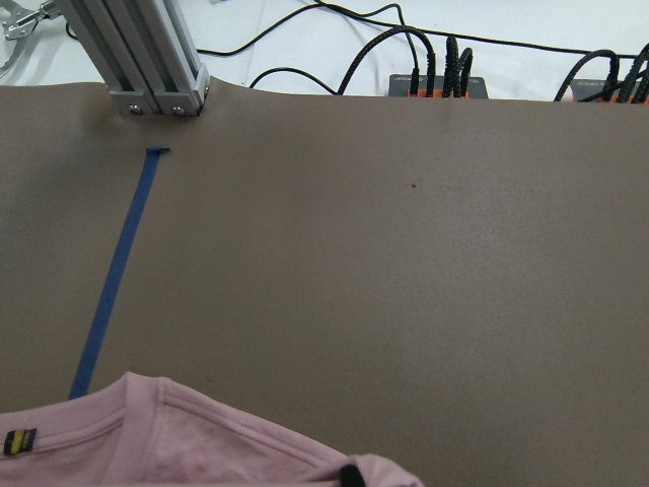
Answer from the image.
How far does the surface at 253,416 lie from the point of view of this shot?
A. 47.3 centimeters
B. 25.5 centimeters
B. 25.5 centimeters
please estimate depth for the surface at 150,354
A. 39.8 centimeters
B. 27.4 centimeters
B. 27.4 centimeters
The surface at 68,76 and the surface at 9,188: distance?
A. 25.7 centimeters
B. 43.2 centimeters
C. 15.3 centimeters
A. 25.7 centimeters
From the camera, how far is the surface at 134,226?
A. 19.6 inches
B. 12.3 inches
B. 12.3 inches
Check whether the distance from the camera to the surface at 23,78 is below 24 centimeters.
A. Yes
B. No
B. No
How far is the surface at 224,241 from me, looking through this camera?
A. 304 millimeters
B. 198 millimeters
A. 304 millimeters
